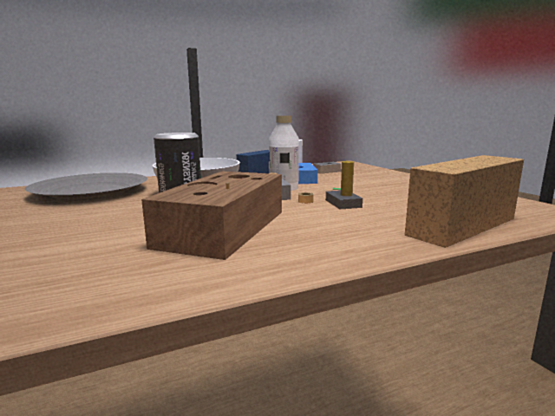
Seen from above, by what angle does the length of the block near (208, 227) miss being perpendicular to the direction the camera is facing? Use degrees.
71 degrees
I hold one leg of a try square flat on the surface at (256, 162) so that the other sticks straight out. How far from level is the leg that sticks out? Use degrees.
0 degrees
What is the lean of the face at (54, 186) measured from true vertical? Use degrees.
69 degrees
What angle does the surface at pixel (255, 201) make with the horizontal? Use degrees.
90 degrees
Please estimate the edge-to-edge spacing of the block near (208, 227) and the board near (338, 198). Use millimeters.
94 millimetres
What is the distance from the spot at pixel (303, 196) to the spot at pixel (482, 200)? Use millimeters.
271 millimetres
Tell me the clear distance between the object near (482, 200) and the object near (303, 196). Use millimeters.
198 millimetres
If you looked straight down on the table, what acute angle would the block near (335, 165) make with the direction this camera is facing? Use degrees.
63 degrees
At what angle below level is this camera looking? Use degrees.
15 degrees
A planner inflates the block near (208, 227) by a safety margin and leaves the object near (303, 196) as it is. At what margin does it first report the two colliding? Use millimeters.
68 millimetres
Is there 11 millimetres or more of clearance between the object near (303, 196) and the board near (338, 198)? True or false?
true
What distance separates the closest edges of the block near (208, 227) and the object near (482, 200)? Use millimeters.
184 millimetres
